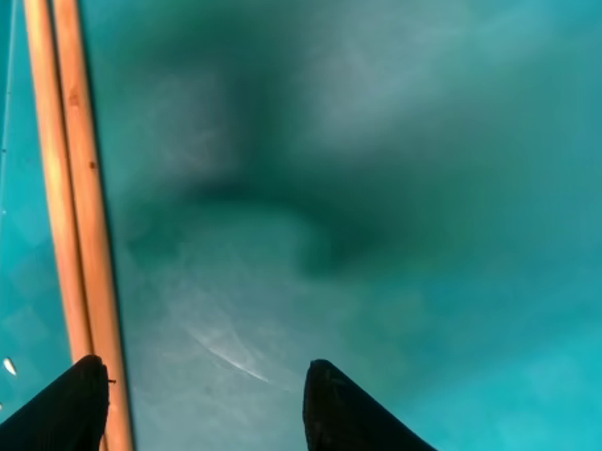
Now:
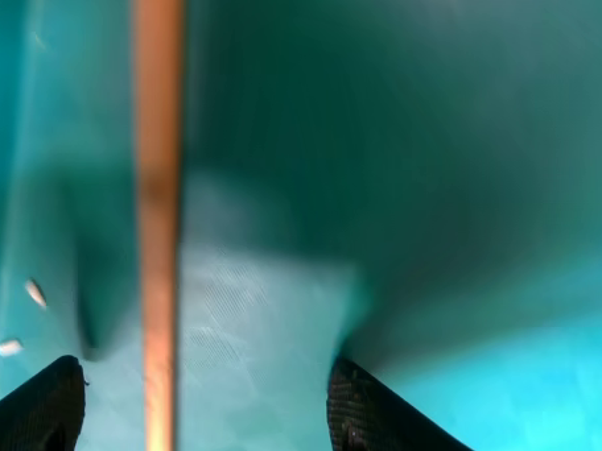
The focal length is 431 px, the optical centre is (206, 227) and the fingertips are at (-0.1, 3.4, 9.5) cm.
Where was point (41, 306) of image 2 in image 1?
[13, 374]
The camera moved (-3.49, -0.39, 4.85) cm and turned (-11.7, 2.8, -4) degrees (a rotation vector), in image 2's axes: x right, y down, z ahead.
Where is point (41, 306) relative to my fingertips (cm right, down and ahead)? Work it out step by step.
Match in image 1: (13, 374)
Lens distortion: small
Without the rotation = (13, 374) rotated by (11.7, -2.8, 4) degrees = (-10, 269)
Disparity in x = -10 - 41 = -51 px
Pixels from centre = -10 - 206 = -216 px
Depth = (focal length * move right - pixels from centre * move ahead) / disparity = (431 * (-3.49) - (-216) * 4.85) / (-51) = (-1504.19 - (-1047.6)) / (-51) = -456.59 / (-51) = 9.0 cm
Right of the camera = (x - centre x) * depth / focal length = (41 - 206) * 9.0 / 431 = -3.4 cm
Down from the camera = (y - centre y) * depth / focal length = (306 - 227) * 9.0 / 431 = 1.6 cm
From the fingertips = (right, down, depth) - fingertips = (-3.4, 1.6, 9.0) - (-0.1, 3.4, 9.5) = (-3.3, -1.8, -0.5) cm
Between the fingers? no
